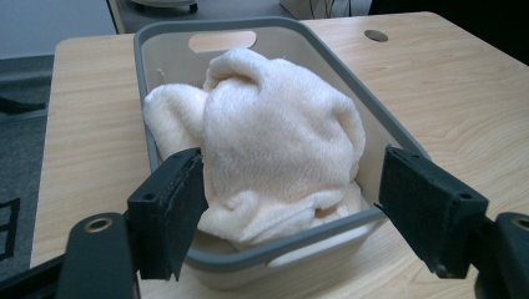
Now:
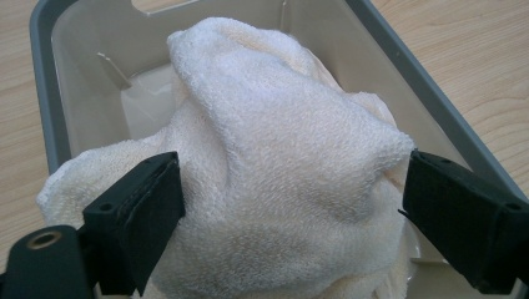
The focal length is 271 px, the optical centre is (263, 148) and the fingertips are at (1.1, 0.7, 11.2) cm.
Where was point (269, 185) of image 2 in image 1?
[279, 93]
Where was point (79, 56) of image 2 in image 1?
[149, 65]
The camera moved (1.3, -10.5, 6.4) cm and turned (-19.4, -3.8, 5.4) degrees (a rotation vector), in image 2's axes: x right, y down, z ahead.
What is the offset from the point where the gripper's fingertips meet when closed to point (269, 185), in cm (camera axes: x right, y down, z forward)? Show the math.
Match in image 1: (279, 93)
Lens distortion: small
Without the rotation = (279, 93) rotated by (19.4, 3.8, -5.4) degrees = (290, -17)
Shift in y = -17 - 185 = -202 px
Pixels from centre = -17 - 148 = -165 px
Depth = (focal length × move down - pixels from centre × move ahead) / shift = (271 × (-10.5) - (-165) × 6.4) / (-202) = (-2845.5 - (-1056)) / (-202) = -1789.5 / (-202) = 8.9 cm
Right of the camera = (x - centre x) × depth / focal length = (269 - 263) × 8.9 / 271 = 0.2 cm
Down from the camera = (y - centre y) × depth / focal length = (185 - 148) × 8.9 / 271 = 1.2 cm
From the fingertips = (right, down, depth) - fingertips = (0.2, 1.2, 8.9) - (1.1, 0.7, 11.2) = (-0.9, 0.5, -2.3) cm
Between the fingers? yes
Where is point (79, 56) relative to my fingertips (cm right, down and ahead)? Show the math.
Match in image 1: (149, 65)
Lens distortion: small
Without the rotation = (149, 65) rotated by (19.4, 3.8, -5.4) degrees = (139, -34)
Shift in y = -34 - 56 = -90 px
Pixels from centre = -34 - 148 = -182 px
Depth = (focal length × move down - pixels from centre × move ahead) / shift = (271 × (-10.5) - (-182) × 6.4) / (-90) = (-2845.5 - (-1164.8)) / (-90) = -1680.7 / (-90) = 18.7 cm
Right of the camera ≈ -12.8 cm
Down from the camera ≈ -6.5 cm
From the fingertips = (right, down, depth) - fingertips = (-12.8, -6.5, 18.7) - (1.1, 0.7, 11.2) = (-13.9, -7.2, 7.5) cm
Between the fingers? no
